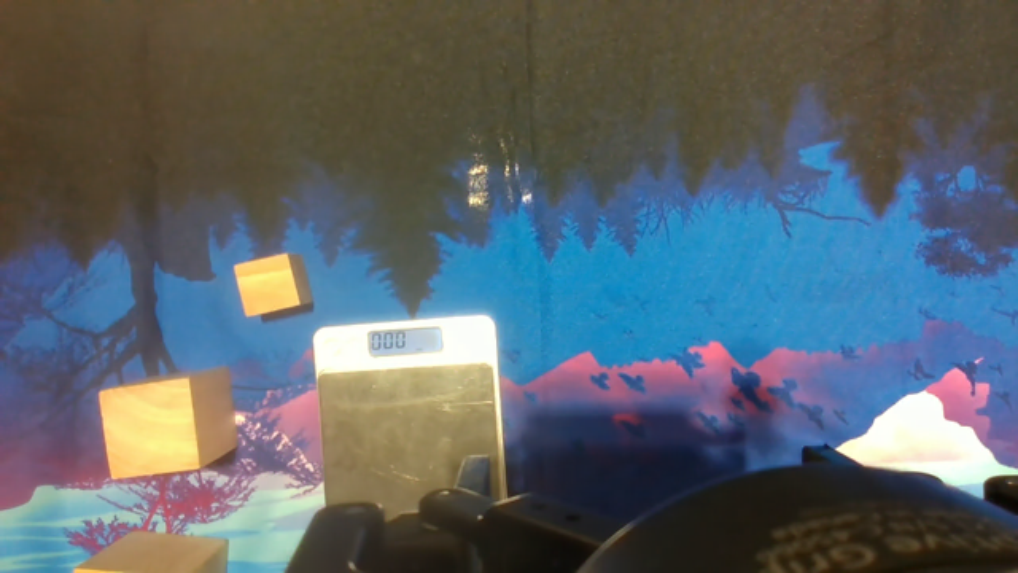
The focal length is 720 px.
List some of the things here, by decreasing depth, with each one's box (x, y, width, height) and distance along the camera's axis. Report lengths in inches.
- digital kitchen scale: [313, 317, 194, 199], 16.3 in
- wooden cube: [234, 255, 79, 62], 15.7 in
- wooden cube: [99, 368, 138, 111], 14.9 in

